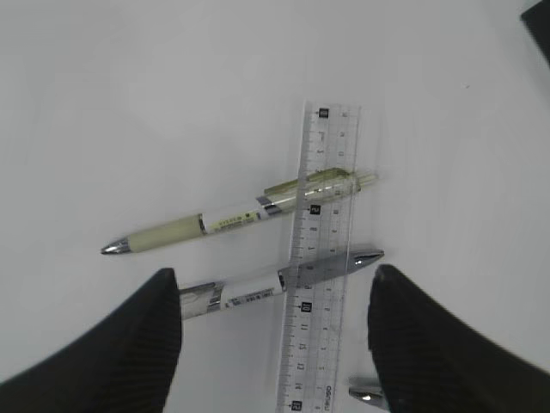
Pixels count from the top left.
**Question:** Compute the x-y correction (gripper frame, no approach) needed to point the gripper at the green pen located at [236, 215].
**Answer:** Left 1.7 cm; down 3.0 cm

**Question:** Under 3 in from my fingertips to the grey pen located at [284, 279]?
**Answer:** No

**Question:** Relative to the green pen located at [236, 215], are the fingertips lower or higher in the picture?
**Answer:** Lower

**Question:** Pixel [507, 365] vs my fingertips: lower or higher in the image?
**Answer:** Lower

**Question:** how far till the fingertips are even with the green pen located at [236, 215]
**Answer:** About 9.6 cm

